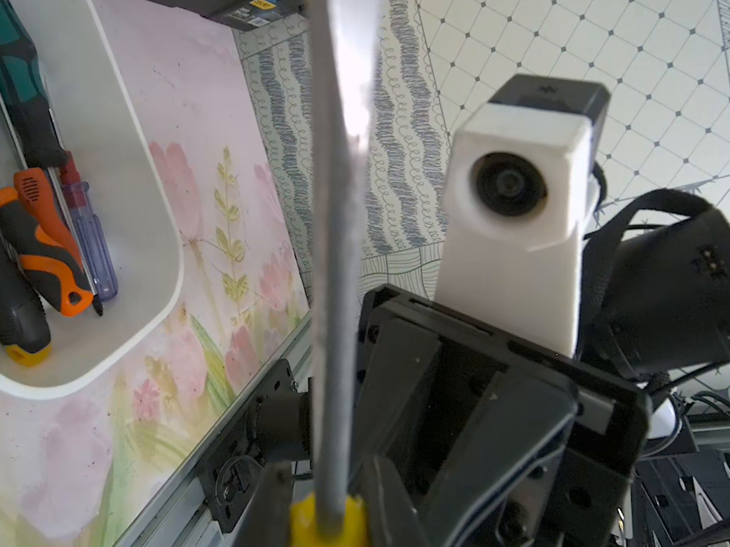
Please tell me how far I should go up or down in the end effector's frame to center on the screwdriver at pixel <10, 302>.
Down: 2.3 in
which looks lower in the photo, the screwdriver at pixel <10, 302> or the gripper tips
The gripper tips
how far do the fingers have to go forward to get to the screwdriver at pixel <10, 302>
5.8 in
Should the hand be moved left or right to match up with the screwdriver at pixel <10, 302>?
Left
